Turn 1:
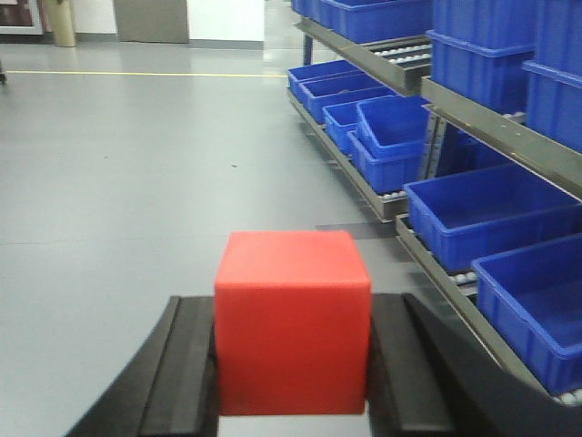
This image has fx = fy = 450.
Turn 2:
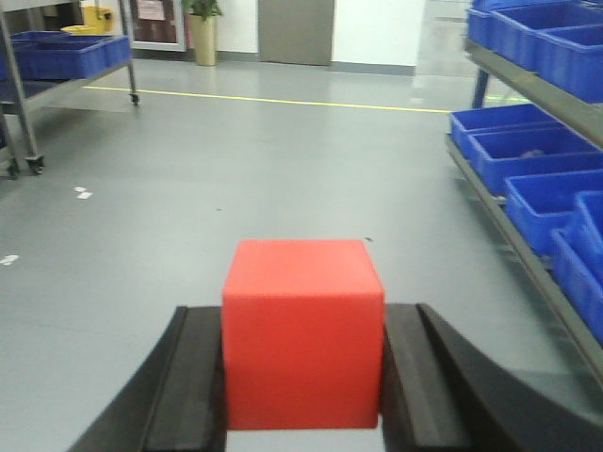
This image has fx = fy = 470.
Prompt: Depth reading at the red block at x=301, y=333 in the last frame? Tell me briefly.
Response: 0.3 ft or so.

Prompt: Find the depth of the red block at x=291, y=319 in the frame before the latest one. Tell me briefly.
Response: About 0.3 ft.

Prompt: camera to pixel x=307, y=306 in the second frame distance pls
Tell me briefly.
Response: Roughly 0.3 ft from the viewpoint.

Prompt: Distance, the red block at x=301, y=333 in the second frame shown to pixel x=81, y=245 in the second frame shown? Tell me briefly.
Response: approx 6.7 ft

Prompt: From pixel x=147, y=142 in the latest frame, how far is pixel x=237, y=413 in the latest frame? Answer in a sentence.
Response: It's about 10.1 ft.

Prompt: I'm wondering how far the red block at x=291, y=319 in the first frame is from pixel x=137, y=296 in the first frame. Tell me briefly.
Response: ~5.3 ft

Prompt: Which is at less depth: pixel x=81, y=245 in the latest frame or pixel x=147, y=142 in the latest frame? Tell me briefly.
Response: Pixel x=81, y=245 in the latest frame, it seems.

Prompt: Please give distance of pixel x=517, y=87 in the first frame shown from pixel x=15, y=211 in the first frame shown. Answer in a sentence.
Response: My estimate is 6.7 ft.

